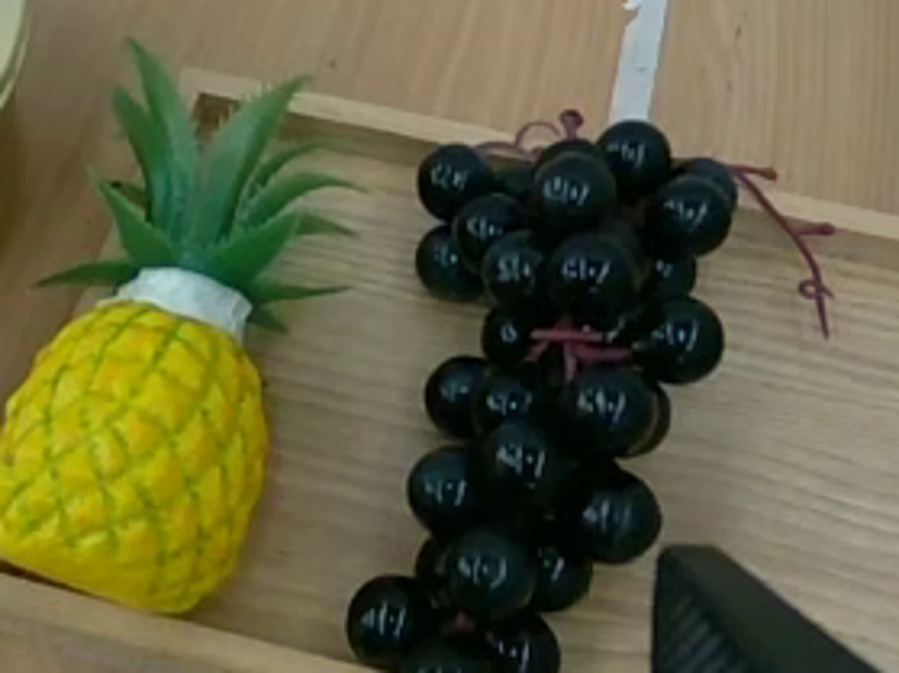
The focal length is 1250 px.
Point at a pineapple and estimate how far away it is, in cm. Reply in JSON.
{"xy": [127, 465], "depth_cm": 25.7}
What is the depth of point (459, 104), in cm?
38.9
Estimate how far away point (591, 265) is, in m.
0.279
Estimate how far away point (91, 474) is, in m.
0.255
